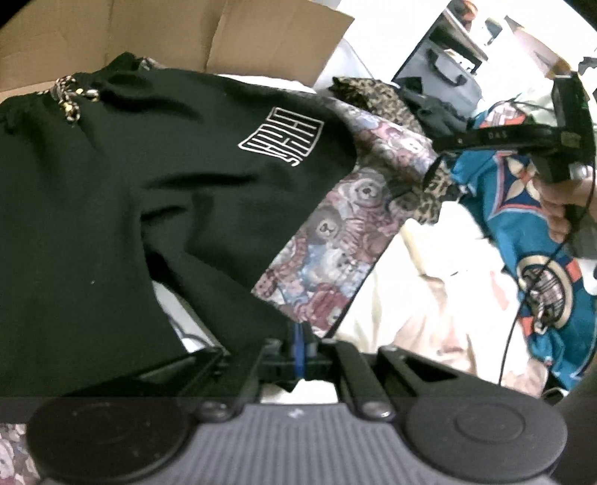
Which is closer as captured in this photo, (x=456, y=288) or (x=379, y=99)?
(x=456, y=288)

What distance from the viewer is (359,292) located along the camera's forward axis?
0.284 metres

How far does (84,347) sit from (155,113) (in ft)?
0.973

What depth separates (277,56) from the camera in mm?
464

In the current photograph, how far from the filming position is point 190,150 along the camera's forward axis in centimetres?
29.1

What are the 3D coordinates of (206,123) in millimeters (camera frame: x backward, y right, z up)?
(-327, -125, 173)

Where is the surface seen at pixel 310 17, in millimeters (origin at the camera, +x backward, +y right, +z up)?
(-383, 21, 449)

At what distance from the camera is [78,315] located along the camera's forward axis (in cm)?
16.0

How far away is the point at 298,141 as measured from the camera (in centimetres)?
32.8

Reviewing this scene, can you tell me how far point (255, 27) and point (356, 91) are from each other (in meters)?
0.238

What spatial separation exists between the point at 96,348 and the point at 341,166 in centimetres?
32.7

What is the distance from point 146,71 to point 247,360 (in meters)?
0.474

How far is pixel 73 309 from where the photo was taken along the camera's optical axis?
0.160 metres

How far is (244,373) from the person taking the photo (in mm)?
74

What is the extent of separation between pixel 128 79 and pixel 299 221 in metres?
0.350

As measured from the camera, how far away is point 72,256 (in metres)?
0.178

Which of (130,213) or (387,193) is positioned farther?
(387,193)

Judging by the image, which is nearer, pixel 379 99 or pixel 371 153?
pixel 371 153

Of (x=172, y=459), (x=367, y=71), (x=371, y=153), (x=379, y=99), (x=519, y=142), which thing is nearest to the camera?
(x=172, y=459)

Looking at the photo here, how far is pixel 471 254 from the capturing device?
1.470 ft

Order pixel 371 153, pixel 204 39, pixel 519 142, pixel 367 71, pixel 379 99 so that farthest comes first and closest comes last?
pixel 367 71
pixel 379 99
pixel 204 39
pixel 371 153
pixel 519 142

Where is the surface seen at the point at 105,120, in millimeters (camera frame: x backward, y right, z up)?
(-253, -244, 166)

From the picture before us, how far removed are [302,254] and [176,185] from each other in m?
0.150
